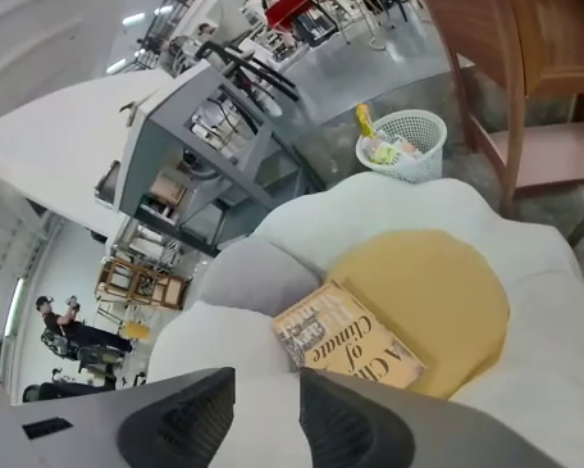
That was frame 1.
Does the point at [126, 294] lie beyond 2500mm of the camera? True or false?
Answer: False.
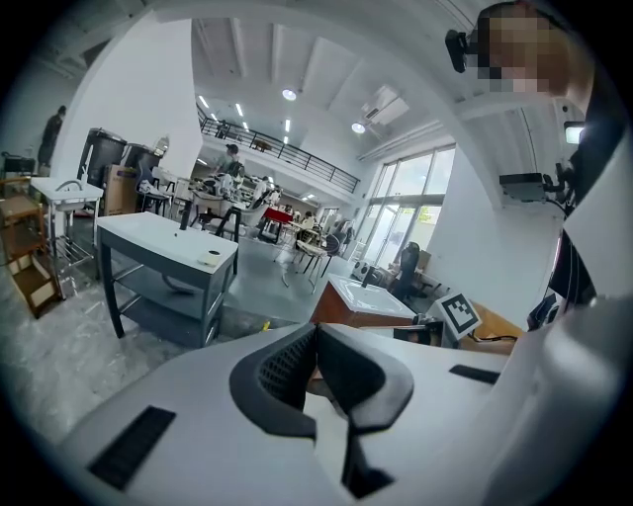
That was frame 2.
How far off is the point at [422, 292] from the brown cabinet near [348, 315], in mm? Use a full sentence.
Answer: The Euclidean distance from the brown cabinet near [348, 315] to the point at [422, 292] measures 2770mm.
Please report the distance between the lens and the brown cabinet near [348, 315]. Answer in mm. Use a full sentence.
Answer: In this image, the depth of the brown cabinet near [348, 315] is roughly 792mm.
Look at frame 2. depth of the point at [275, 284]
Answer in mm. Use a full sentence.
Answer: The camera is separated from the point at [275, 284] by 1698mm.
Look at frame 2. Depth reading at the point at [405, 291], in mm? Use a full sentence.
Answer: Along the camera's viewing axis, the point at [405, 291] is 2501mm out.
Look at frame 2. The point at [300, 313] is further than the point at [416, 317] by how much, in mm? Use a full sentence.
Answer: From the camera, the point at [300, 313] is more distant than the point at [416, 317] by 1099mm.
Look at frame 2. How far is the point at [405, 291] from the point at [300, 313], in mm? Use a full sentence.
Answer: The segment joining the point at [405, 291] and the point at [300, 313] has a length of 2169mm.
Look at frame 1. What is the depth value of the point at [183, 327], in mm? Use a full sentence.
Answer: Along the camera's viewing axis, the point at [183, 327] is 349mm out.
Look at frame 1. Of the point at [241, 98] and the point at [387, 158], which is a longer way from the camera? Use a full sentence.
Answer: Of the pair the point at [241, 98] and the point at [387, 158], the one farther out is the point at [241, 98].
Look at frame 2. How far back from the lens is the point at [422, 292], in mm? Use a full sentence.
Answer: As far as I can tell, the point at [422, 292] is 2623mm from the camera.
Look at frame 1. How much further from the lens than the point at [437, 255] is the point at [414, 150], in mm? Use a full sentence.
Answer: Along the depth axis, the point at [414, 150] lies beyond the point at [437, 255] by 237mm.
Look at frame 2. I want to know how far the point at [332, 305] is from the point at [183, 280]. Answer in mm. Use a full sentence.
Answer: The straight-line distance between the point at [332, 305] and the point at [183, 280] is 847mm.
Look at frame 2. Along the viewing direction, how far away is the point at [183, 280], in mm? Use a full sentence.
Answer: The range from the camera to the point at [183, 280] is 512mm.
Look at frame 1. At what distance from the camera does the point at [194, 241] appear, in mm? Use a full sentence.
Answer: The distance between the lens and the point at [194, 241] is 1099mm.
